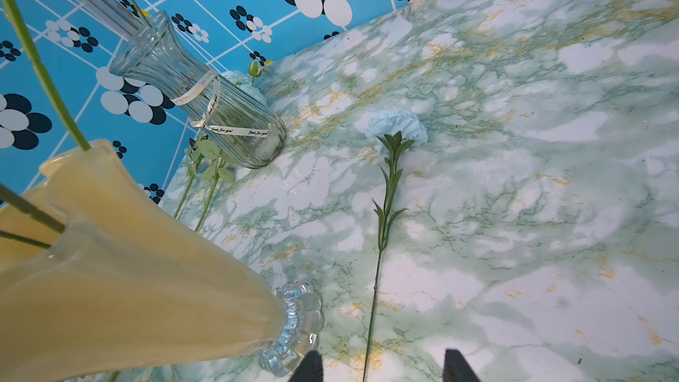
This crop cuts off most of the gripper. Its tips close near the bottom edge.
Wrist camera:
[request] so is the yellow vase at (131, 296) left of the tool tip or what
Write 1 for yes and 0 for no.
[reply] 1
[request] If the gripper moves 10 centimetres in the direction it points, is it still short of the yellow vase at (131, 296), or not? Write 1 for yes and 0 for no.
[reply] 0
